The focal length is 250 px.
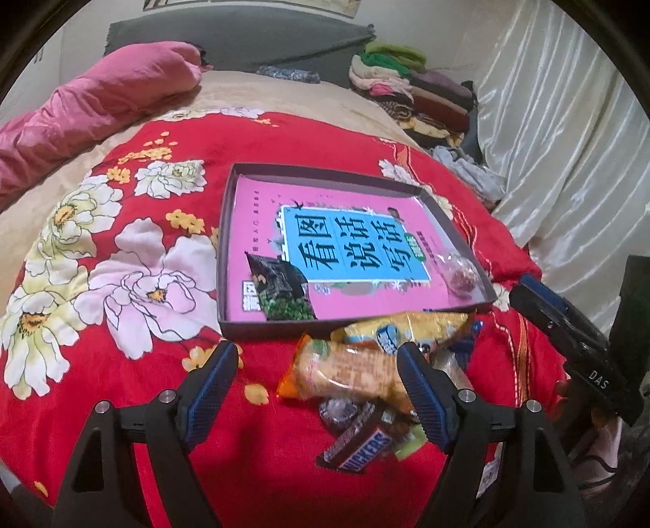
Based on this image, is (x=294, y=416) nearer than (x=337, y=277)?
Yes

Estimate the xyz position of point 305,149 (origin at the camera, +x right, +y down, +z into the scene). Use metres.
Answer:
(-0.027, -0.243, 0.429)

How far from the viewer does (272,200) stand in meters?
0.296

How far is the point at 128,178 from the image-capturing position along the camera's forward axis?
241 millimetres

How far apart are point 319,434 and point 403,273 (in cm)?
19.0

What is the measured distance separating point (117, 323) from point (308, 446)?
16.9 cm

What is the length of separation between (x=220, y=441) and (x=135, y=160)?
1.257 feet

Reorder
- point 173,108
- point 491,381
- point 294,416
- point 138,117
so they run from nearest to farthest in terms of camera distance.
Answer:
point 294,416 → point 491,381 → point 138,117 → point 173,108

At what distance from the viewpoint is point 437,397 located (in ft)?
0.240

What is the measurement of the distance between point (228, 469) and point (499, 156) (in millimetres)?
2008

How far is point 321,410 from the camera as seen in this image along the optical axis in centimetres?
15.3

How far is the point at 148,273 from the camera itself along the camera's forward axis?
0.206 m

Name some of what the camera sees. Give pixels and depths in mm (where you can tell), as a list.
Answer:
- tray [228, 260]
- dark green packet [282, 291]: 183 mm
- orange packet [345, 372]: 149 mm
- clear-wrapped sweet [461, 276]
- red blanket [122, 264]: 197 mm

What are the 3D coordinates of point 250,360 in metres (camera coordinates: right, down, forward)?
(-0.049, 0.057, 0.164)

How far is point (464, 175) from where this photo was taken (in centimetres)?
122.7

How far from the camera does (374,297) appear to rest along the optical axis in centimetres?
24.1

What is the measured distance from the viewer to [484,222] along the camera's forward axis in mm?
414

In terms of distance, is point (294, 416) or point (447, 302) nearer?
point (294, 416)
